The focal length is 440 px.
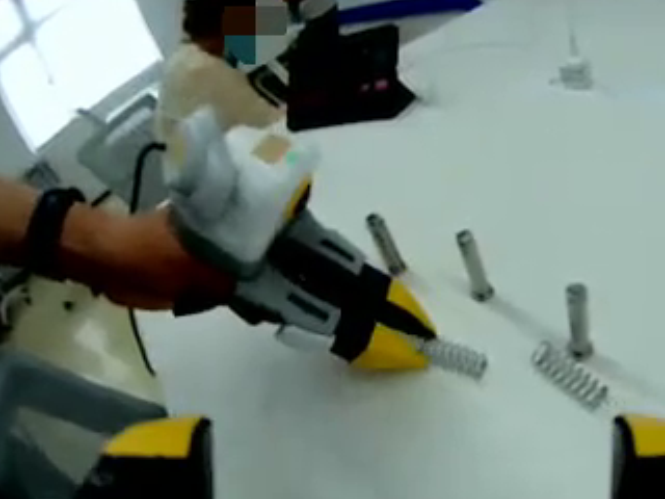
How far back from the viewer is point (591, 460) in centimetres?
18.1

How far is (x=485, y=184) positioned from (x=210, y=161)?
28.9cm

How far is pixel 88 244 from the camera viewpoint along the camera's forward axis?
0.853ft

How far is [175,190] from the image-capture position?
0.201m

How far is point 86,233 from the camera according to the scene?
0.261m

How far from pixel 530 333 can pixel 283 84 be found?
2.202 metres

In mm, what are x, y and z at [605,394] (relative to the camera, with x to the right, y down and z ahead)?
(148, 85, 199)

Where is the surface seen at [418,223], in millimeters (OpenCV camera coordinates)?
(80, -24, 399)

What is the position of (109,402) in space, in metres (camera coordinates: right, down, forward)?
(-0.197, 0.131, 0.326)

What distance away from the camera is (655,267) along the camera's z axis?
24.1 centimetres

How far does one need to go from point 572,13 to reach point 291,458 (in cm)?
91.9

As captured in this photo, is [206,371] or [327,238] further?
[206,371]

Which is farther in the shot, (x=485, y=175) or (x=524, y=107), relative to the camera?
(x=524, y=107)

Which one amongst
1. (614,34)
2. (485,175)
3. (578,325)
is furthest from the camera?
(614,34)

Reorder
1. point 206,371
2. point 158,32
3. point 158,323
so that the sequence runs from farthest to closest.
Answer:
1. point 158,32
2. point 158,323
3. point 206,371

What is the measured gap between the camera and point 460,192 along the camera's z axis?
40.8 centimetres

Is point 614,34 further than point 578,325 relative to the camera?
Yes

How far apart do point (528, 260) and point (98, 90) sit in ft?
14.963

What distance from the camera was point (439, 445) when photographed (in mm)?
232

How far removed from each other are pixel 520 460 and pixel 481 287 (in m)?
0.128

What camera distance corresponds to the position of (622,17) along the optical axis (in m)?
0.598

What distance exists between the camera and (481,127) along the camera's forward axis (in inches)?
19.02

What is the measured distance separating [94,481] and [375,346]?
0.643 feet
